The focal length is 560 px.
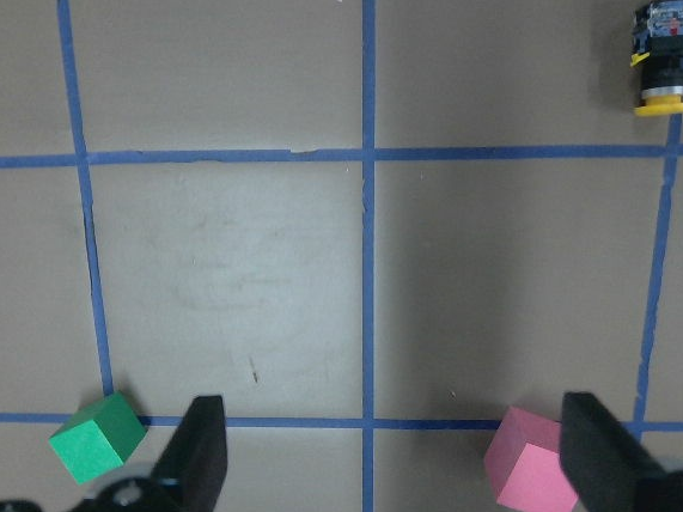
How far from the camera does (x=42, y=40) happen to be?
44.9 centimetres

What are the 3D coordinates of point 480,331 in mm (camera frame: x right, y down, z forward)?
(119, 65, 478)

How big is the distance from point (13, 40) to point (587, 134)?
46.0 centimetres

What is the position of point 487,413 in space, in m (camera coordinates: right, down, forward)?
(0.130, 0.140, 0.493)

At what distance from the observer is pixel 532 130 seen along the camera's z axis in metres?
0.44

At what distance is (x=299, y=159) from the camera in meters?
0.46

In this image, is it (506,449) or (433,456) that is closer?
(506,449)

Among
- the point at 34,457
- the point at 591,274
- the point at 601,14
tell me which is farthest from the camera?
the point at 34,457

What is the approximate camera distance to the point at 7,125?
46.5 cm

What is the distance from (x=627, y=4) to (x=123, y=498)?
47.1 cm

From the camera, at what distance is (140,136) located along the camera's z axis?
460 millimetres

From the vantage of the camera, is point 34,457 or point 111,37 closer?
point 111,37

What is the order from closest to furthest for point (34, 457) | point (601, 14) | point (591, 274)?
point (601, 14) → point (591, 274) → point (34, 457)

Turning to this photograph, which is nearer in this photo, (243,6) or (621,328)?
(243,6)

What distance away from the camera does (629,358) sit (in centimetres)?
47.5

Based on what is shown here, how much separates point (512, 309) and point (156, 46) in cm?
35.9

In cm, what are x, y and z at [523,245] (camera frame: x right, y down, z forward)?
(15.0, -0.8, 45.9)

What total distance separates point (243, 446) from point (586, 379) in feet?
1.03

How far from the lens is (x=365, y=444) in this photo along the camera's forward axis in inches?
19.98

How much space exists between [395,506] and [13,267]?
40.5 cm

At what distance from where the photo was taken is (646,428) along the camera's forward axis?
1.600ft

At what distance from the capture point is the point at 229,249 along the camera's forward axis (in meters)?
0.48

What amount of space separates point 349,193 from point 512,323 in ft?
0.58
